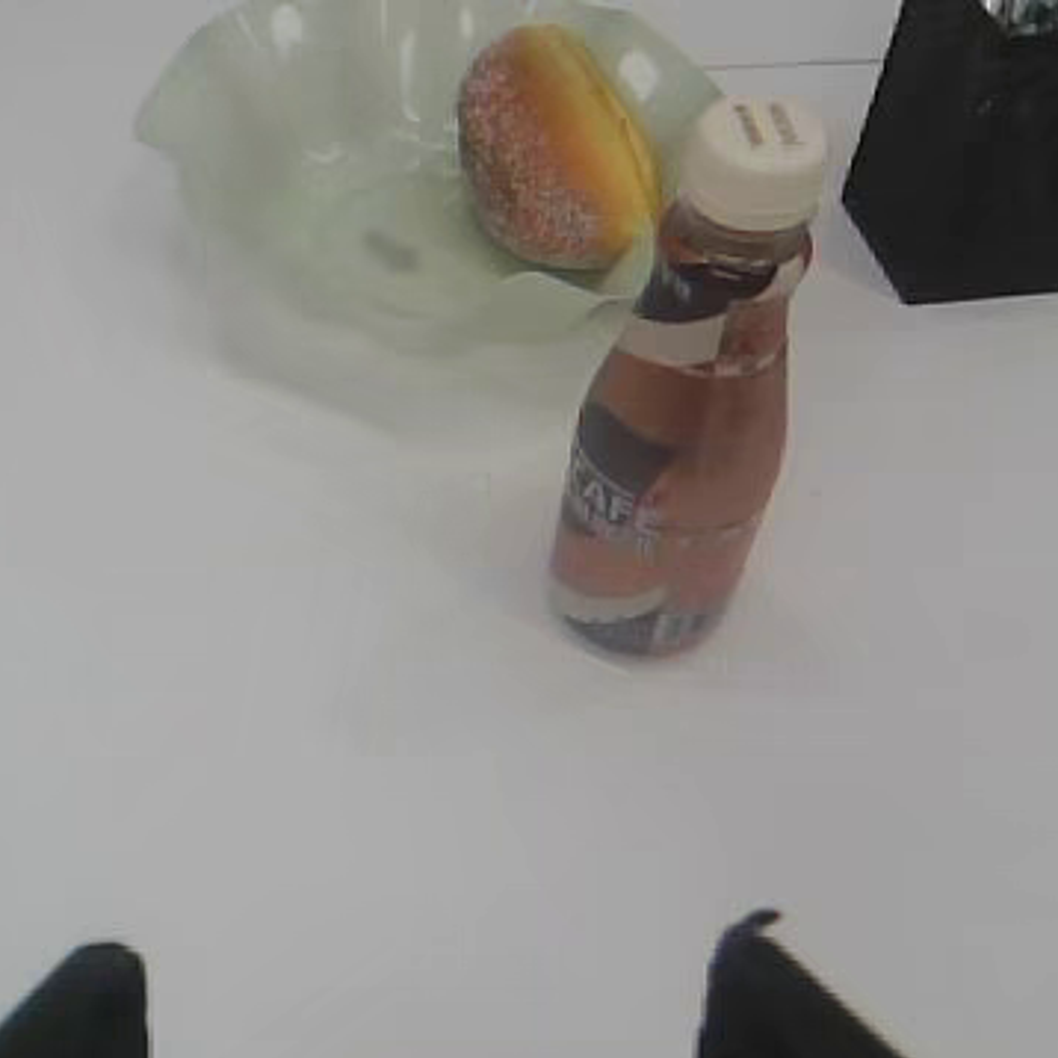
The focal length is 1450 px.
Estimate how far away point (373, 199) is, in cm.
58.6
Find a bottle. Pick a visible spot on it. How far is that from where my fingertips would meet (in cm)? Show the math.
Where the fingertips would meet: pixel (426, 1044), depth ~ 12.0 cm
Bottle: pixel (675, 459), depth ~ 38.9 cm
Forward = object depth - fingertip depth = 38.9 - 12.0 = 26.9 cm
Right of the fingertips ~ 7.1 cm
Down from the fingertips ~ -8.6 cm
Straight-line distance = sqrt(forward**2 + right**2 + down**2) = sqrt(26.9**2 + 7.1**2 + (-8.6)**2) = 29.1 cm
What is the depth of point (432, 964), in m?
0.388
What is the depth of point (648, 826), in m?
0.417
